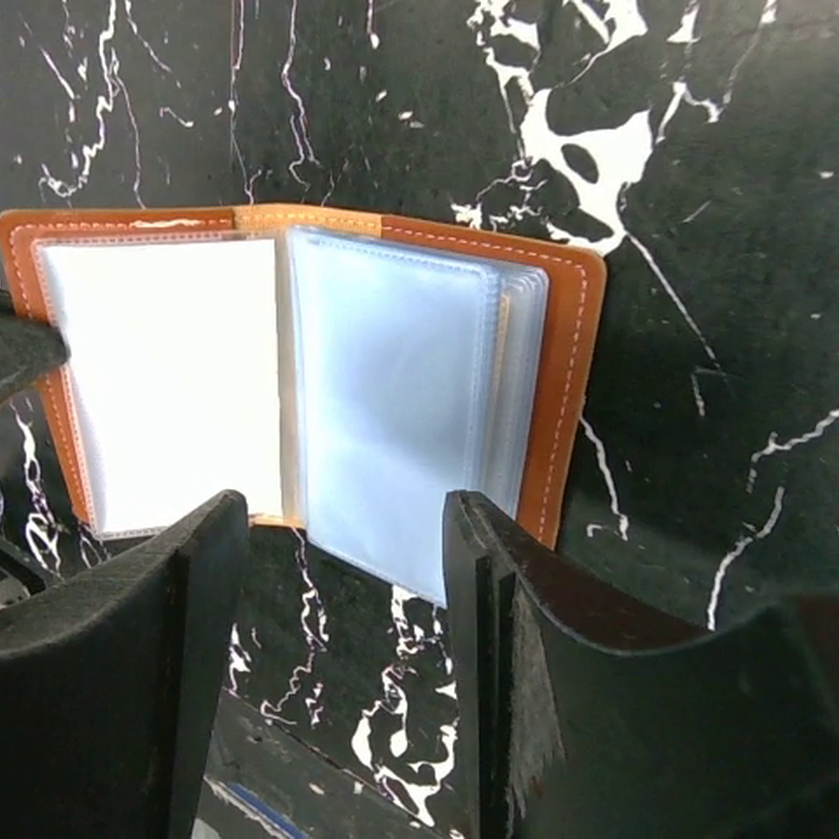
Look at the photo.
> side-to-side offset of the light blue card located at (388, 413) from fingertips
Right 0.4 inches.
